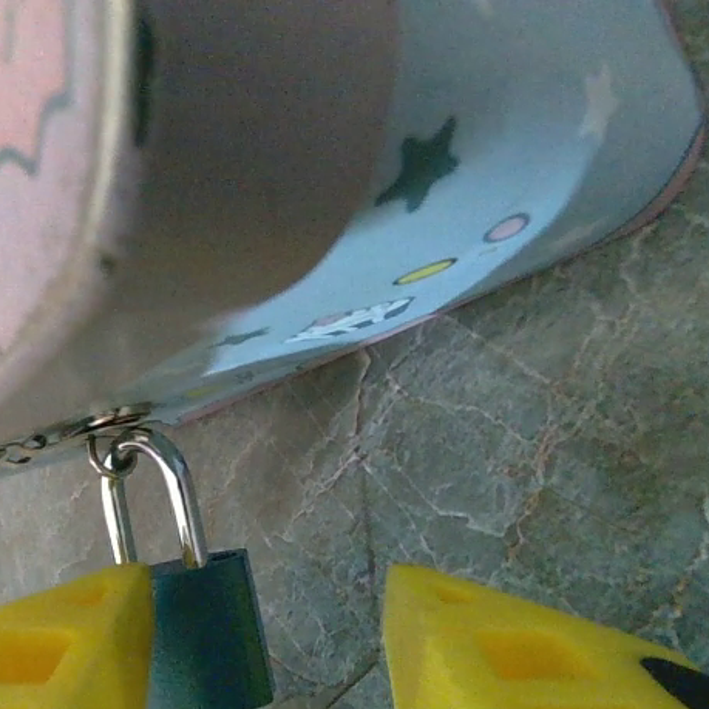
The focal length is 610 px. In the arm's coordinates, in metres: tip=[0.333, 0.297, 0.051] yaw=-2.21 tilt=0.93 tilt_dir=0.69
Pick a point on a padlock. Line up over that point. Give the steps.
Padlock: pixel (209, 672)
Going straight down, the gripper lands at: (407, 527)
Gap right in the picture ≈ -0.006 m
Gap up in the picture ≈ -0.015 m
Picture right, in the arm's axes = (cos(yaw), sin(yaw)) = (cos(-2.21), sin(-2.21)) = (-0.597, -0.803)
Picture up, in the arm's axes = (-sin(yaw), cos(yaw)) = (0.803, -0.597)
Move = gap right · picture right + gap up · picture up = -0.006 · (-0.597, -0.803) + (-0.015) · (0.803, -0.597) = (-0.008, 0.014) m
Goal = tip + move = (0.333, 0.297) + (-0.008, 0.014) = (0.325, 0.311) m
Distance to move = √((-0.008)² + 0.014²) = 0.016 m
Lined up before the move (within 0.02 m)? 0.016 < 0.02, so yes
